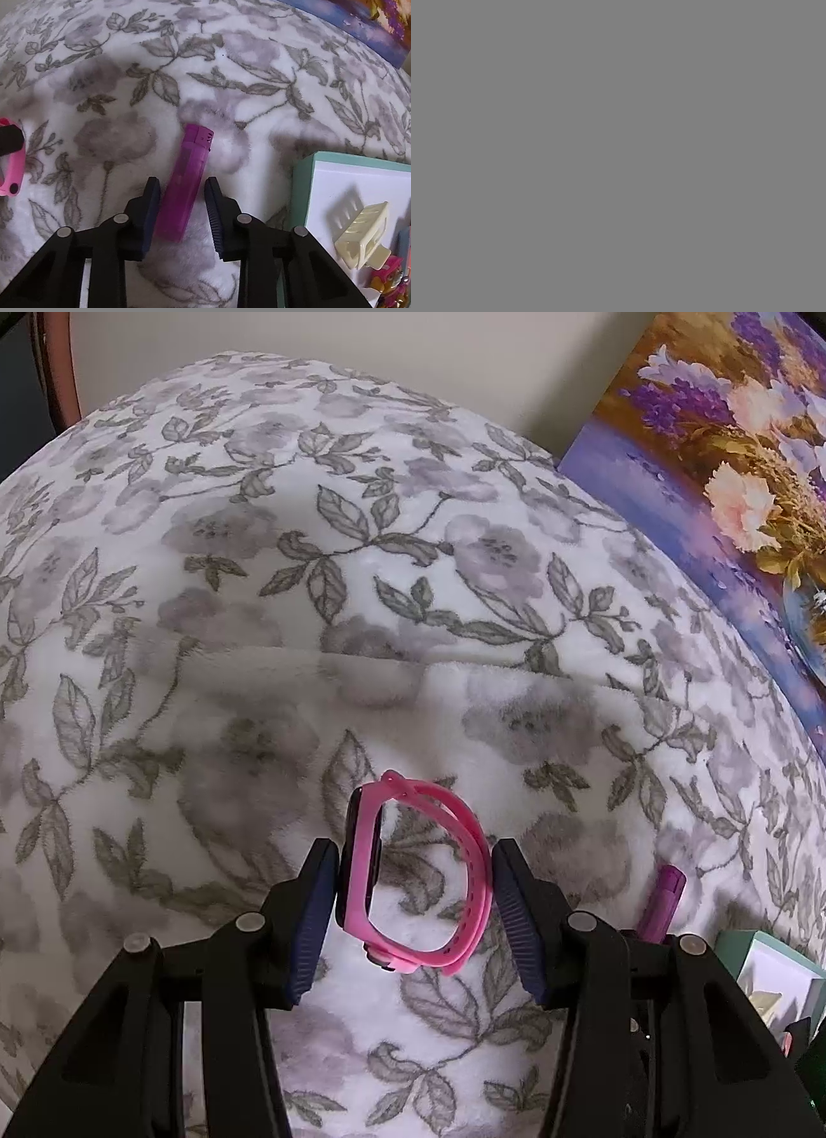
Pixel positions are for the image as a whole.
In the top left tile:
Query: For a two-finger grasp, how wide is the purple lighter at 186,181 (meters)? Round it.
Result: Around 0.02 meters.
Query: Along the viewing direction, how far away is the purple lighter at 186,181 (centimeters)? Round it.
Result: Around 12 centimeters.
